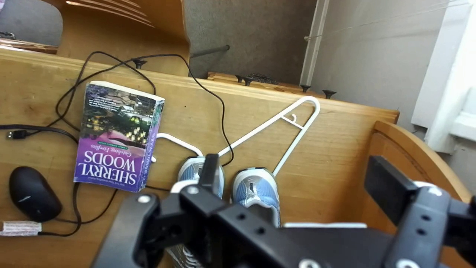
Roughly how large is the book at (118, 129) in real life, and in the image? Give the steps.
Physical size: about 17.3 cm
Endpoints: (109, 186), (126, 87)
Apparent size = sqrt((126 - 109)^2 + (186 - 87)^2) = 100 px
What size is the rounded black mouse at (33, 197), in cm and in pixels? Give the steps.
Physical size: about 10.6 cm
Endpoints: (15, 169), (48, 220)
Apparent size = sqrt((48 - 15)^2 + (220 - 169)^2) = 61 px
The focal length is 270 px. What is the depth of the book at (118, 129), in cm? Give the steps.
Depth = focal length * physical size / apparent size = 270 * 17.3 / 100 = 46.7 cm
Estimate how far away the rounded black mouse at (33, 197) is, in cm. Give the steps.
Depth = focal length * physical size / apparent size = 270 * 10.6 / 61 = 46.9 cm
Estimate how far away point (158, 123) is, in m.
0.466
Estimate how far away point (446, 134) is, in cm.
44.0
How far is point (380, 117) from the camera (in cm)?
51.3
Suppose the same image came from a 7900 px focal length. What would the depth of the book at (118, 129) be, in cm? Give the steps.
Depth = focal length * physical size / apparent size = 7900 * 17.3 / 100 = 1366.7 cm
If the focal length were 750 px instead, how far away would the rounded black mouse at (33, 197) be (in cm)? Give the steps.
Depth = focal length * physical size / apparent size = 750 * 10.6 / 61 = 130.3 cm
